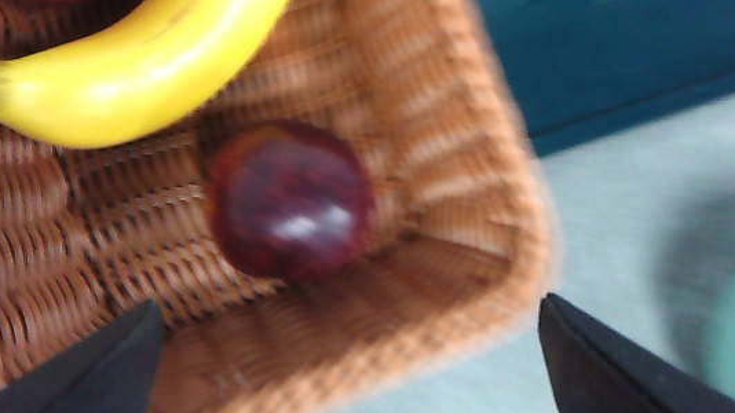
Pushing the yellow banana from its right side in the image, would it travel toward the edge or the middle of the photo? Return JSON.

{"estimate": "the edge"}

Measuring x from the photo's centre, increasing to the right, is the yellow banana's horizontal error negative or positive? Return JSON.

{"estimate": "negative"}

